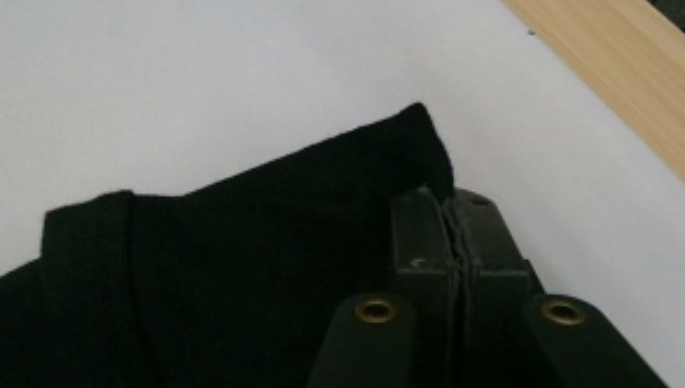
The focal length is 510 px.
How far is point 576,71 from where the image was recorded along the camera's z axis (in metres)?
0.27

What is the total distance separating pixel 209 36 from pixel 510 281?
0.21 m

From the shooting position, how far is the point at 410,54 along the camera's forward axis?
0.801ft

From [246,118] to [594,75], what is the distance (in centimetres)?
18.5

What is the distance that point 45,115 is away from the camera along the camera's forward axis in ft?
0.76

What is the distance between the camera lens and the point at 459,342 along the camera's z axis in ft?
0.27

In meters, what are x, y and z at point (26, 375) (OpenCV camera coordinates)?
(-0.102, 0.059, 0.173)

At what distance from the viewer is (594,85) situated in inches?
10.29

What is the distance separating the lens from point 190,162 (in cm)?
22.1

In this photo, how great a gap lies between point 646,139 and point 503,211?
0.337ft

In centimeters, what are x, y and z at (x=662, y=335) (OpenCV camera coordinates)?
(12.4, 5.5, 18.6)

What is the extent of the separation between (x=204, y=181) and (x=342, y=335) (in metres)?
0.16

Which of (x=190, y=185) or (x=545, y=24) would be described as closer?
(x=190, y=185)

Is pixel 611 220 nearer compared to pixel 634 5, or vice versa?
pixel 611 220

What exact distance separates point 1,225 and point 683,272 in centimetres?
27.4

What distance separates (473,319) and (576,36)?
0.25 metres

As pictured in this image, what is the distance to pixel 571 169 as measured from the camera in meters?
0.22

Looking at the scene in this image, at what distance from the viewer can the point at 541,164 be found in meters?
0.22

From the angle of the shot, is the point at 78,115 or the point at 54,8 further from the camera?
the point at 54,8

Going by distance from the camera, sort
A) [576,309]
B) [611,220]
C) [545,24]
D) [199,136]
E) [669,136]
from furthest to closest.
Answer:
1. [545,24]
2. [669,136]
3. [199,136]
4. [611,220]
5. [576,309]

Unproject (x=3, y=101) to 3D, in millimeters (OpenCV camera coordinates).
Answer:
(-148, -41, 235)

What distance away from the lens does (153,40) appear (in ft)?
0.82

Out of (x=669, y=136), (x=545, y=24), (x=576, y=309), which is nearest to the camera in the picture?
(x=576, y=309)
